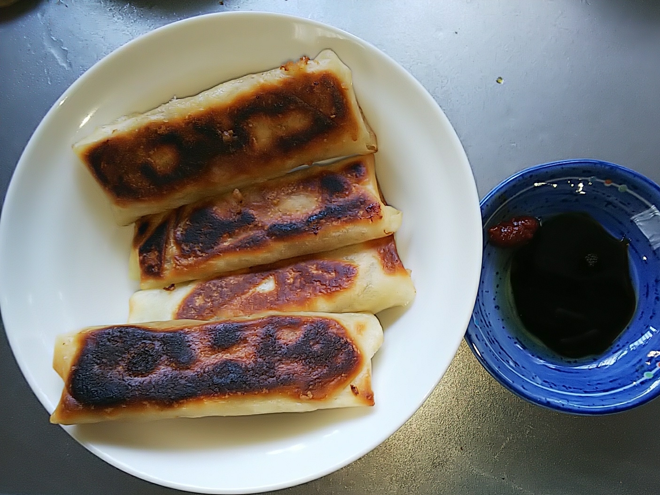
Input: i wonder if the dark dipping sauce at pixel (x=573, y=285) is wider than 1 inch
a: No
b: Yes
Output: b
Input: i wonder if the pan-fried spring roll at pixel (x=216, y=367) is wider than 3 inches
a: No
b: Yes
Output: a
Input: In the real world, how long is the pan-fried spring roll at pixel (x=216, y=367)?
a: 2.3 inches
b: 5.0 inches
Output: b
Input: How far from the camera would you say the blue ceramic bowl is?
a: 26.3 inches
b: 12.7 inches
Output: b
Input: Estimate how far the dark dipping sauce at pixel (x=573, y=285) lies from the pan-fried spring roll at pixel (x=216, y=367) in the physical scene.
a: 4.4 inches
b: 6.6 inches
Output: b
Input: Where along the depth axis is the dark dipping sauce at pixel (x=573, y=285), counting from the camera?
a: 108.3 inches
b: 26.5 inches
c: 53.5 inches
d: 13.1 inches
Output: d
